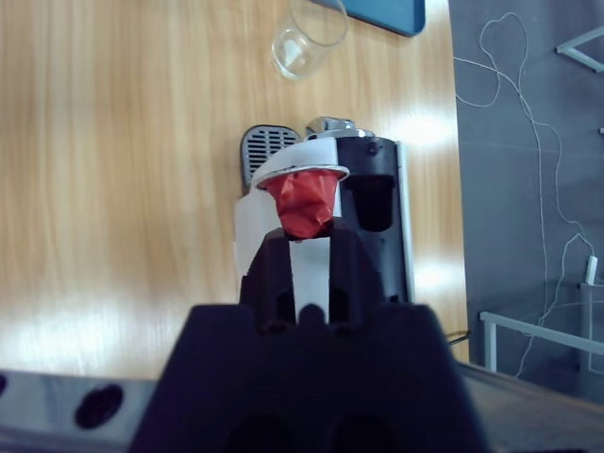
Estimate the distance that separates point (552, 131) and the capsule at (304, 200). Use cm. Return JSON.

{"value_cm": 275.4}

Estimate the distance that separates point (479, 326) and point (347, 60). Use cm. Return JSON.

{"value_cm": 181.4}

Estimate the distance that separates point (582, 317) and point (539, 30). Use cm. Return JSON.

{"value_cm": 228.4}

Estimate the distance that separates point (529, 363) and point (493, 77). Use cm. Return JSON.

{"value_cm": 194.6}

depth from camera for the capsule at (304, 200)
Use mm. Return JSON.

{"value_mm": 114}

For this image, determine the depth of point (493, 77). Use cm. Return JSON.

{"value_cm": 175.5}

